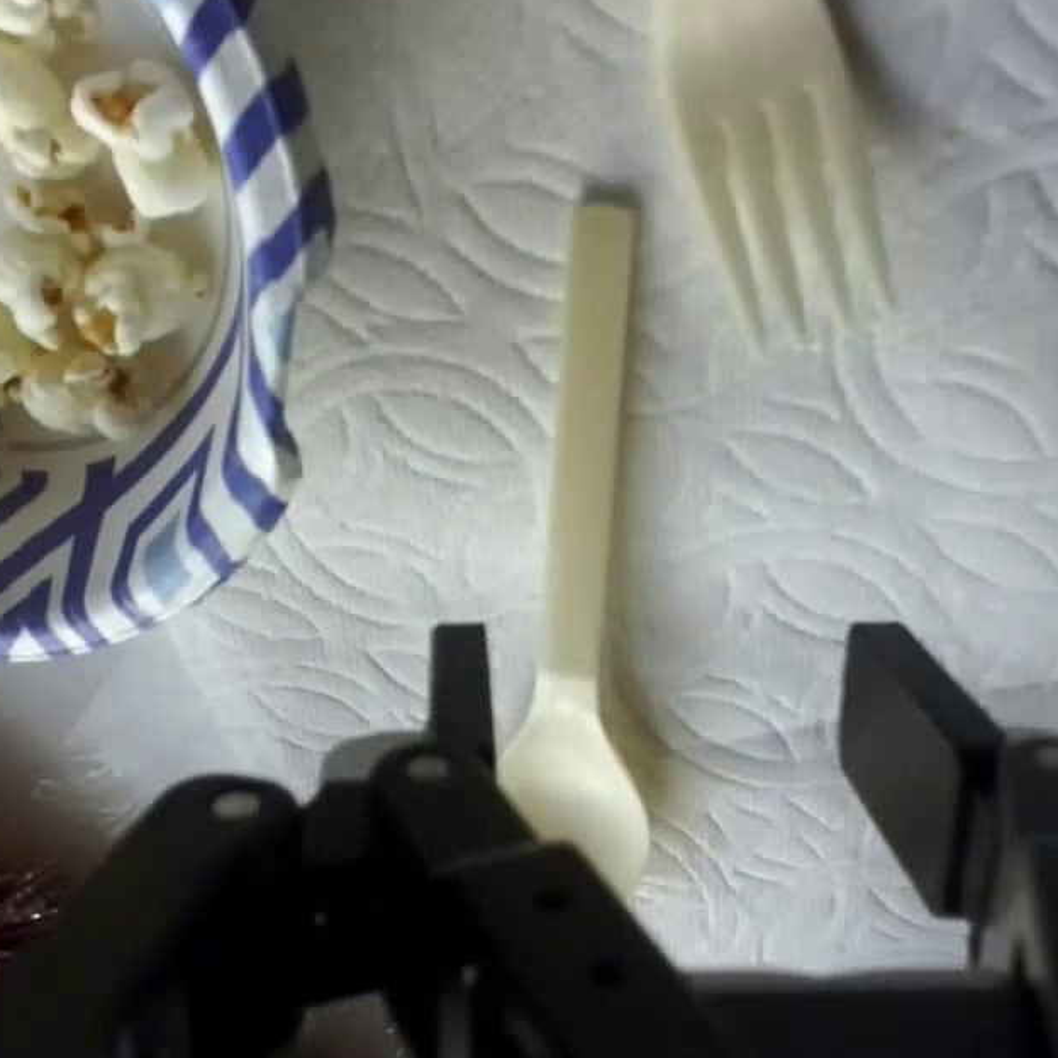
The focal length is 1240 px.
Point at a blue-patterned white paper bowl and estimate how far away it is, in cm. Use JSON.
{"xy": [4, 556], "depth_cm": 21.5}
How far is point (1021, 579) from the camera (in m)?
0.21
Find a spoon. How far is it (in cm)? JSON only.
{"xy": [562, 772], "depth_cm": 23.5}
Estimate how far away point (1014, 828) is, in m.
0.11
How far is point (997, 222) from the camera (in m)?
0.18
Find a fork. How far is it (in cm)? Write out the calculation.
Position in the image: (750, 60)
Edges: (682, 152), (853, 96)
Apparent size = √((853 - 682)² + (152 - 96)²) = 180 px
Actual size ≈ 2.4 cm
Distance = focal length · actual size / apparent size = 1240 · 2.4 / 180 = 16.5 cm
